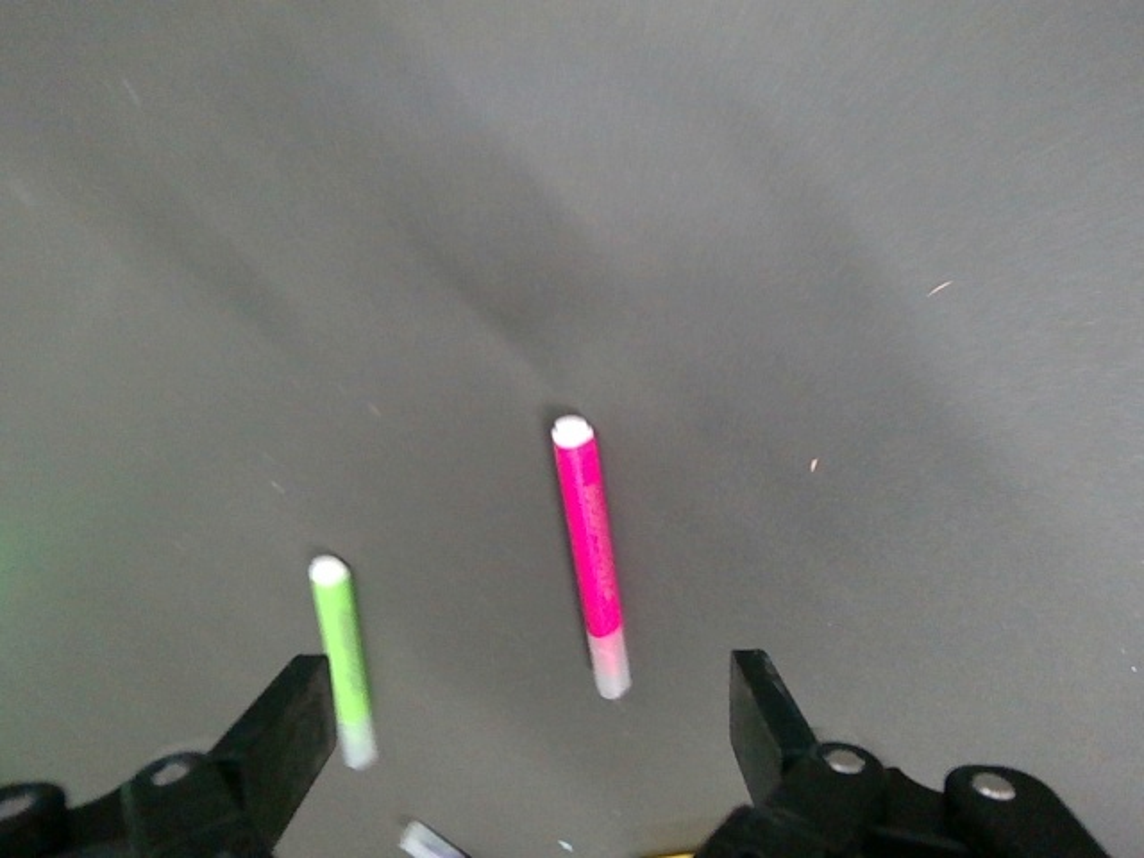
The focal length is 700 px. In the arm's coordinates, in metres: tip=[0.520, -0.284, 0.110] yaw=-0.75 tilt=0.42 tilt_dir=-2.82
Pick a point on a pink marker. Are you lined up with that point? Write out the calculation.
Pink marker: at (574, 438)
Spot straight below the gripper: (612, 466)
Offset right in the picture ≈ -0.012 m
Offset up in the picture ≈ 0.016 m
Picture right, in the arm's axes = (cos(yaw), sin(yaw)) = (cos(-0.75), sin(-0.75)) = (0.732, -0.682)
Picture up, in the arm's axes = (-sin(yaw), cos(yaw)) = (0.682, 0.732)
Move = offset right * picture right + offset up * picture up = -0.012 * (0.732, -0.682) + 0.016 * (0.682, 0.732) = (0.002, 0.020) m
Goal = tip + move = (0.520, -0.284) + (0.002, 0.020) = (0.522, -0.264) m
Length of the move = sqrt(0.002^2 + 0.020^2) = 0.02010 m
Lined up (within 0.02 m)? 0.02010 >= 0.02, so no
